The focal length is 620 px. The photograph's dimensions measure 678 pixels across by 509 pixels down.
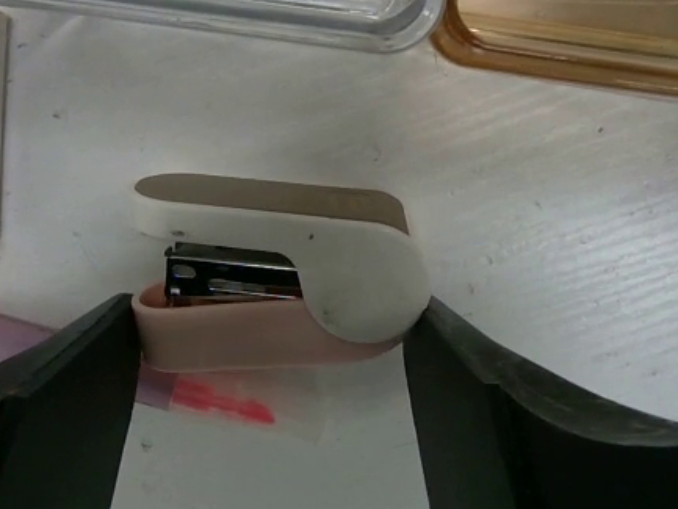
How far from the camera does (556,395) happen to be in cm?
8.6

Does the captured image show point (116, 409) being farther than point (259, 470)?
No

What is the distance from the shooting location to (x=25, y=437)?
8.2 cm

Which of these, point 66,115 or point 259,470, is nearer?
point 66,115

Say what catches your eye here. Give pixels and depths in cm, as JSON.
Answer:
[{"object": "table", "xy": [603, 223], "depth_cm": 14.7}, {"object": "amber tray", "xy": [603, 55], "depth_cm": 13.4}, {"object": "small stapler", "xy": [292, 262], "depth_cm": 13.1}]

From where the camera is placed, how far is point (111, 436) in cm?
12.0

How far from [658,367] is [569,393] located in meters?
0.086

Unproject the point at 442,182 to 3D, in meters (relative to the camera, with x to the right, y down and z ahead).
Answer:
(0.024, -0.017, 0.145)

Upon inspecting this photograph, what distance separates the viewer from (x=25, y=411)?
0.269 feet

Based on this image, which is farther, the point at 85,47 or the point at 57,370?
the point at 85,47

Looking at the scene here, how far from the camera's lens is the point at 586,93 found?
0.138m

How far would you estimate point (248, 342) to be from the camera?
13.5 centimetres

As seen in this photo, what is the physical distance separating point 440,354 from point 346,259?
2.7cm

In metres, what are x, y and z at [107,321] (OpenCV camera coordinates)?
(-0.046, 0.013, 0.119)

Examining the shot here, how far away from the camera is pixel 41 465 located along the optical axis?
8.7 cm

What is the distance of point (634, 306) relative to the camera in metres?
0.153

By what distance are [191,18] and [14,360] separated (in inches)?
3.21

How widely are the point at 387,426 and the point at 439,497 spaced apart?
0.049 m
